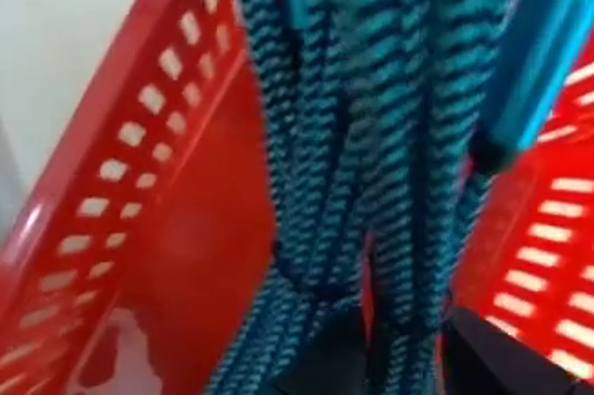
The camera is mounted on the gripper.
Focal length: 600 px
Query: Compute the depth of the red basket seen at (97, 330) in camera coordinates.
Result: 13.6 cm from the camera.
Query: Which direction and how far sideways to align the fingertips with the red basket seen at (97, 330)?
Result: 7.1 cm left, approximately.
